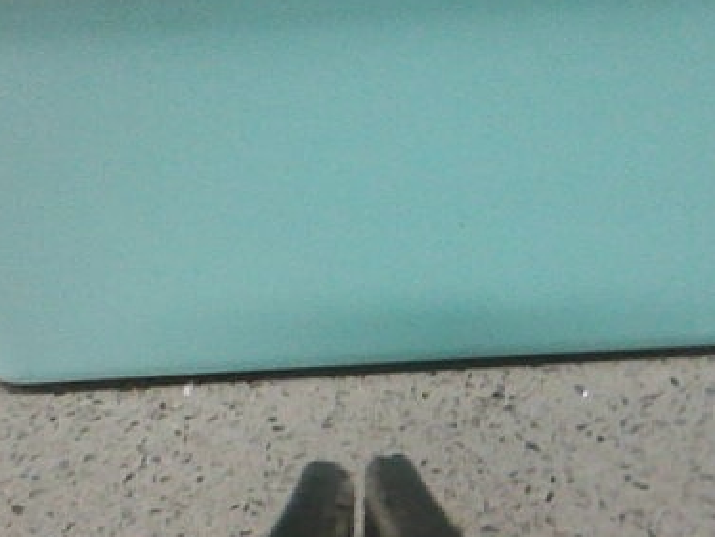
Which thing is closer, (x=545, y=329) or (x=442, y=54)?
(x=442, y=54)

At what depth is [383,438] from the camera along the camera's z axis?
0.20 m

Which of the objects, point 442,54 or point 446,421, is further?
point 446,421

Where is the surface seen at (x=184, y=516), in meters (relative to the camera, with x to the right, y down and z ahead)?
(-0.034, 0.049, 0.183)

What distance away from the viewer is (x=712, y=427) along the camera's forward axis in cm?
19.6

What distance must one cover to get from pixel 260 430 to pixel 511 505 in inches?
2.19

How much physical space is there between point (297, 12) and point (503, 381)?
9.5cm

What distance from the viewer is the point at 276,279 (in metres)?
0.20

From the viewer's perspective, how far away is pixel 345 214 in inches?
7.32

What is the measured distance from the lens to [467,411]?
204mm

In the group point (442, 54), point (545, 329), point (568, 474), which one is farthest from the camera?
point (545, 329)

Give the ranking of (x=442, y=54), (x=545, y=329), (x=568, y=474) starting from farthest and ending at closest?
(x=545, y=329)
(x=568, y=474)
(x=442, y=54)

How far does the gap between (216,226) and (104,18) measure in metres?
0.04

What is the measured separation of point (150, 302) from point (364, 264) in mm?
46

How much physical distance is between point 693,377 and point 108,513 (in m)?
0.13

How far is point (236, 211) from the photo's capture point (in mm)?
185

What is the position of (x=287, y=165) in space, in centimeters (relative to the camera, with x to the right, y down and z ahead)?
(-1.3, -2.0, 17.9)

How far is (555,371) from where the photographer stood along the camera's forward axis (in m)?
0.21

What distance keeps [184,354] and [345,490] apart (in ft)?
0.36

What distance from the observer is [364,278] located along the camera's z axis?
196 mm

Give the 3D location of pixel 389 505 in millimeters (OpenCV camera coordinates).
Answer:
(3, 24, 96)

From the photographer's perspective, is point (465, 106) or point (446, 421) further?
point (446, 421)

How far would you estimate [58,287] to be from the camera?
0.640 ft
